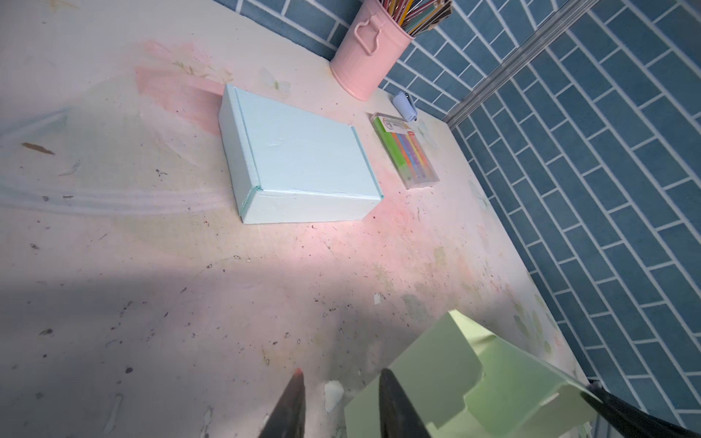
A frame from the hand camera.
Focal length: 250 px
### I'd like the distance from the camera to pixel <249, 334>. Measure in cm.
That's 18.1 cm.

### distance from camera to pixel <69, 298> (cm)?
Pixel <69, 298> sits about 13.6 cm away.

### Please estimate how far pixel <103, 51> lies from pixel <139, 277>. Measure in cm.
Looks like 19.4 cm.

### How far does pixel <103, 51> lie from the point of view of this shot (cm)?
Approximately 20.9 cm.

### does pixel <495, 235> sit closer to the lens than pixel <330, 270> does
no

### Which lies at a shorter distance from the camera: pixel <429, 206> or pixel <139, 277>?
Closer: pixel <139, 277>

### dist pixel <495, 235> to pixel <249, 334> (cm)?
Just about 60.2 cm.

